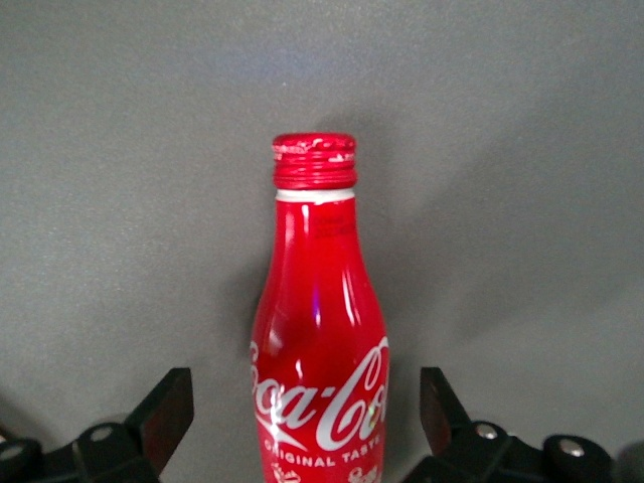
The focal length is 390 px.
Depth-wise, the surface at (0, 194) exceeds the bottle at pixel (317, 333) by three centimetres.
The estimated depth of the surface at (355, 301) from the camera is twelve centimetres.
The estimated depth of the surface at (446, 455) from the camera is eight centimetres.
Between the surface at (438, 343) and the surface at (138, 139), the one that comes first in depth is the surface at (138, 139).
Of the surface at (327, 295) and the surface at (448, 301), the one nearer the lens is the surface at (327, 295).
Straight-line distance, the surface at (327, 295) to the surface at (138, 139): nine centimetres.
